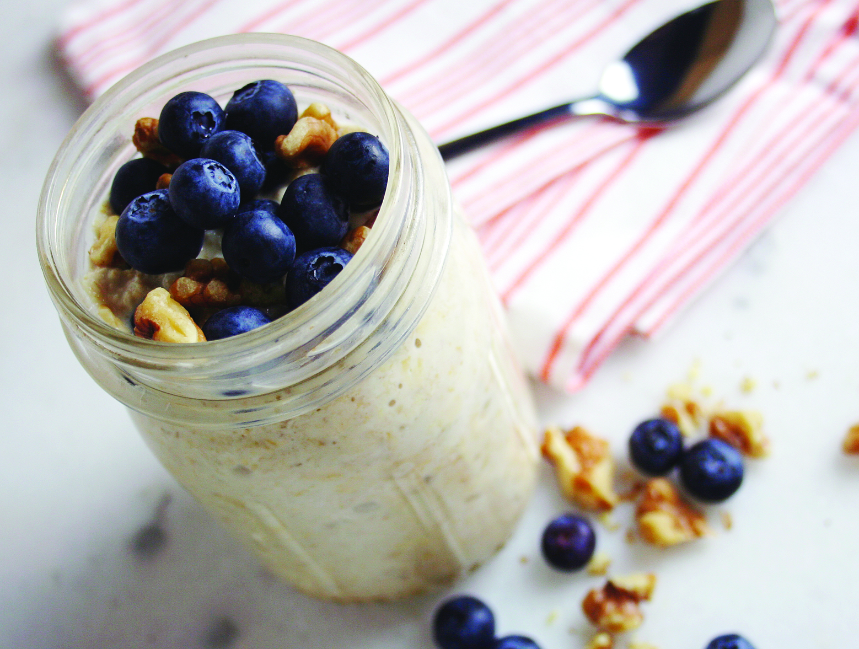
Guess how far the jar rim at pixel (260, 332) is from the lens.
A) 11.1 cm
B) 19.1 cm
B) 19.1 cm

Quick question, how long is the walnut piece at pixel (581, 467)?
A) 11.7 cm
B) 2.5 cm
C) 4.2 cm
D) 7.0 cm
B) 2.5 cm

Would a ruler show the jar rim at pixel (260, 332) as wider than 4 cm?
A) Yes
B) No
A) Yes

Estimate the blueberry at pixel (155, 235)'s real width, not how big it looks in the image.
1.5 cm

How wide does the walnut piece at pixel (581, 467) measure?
1.5 cm

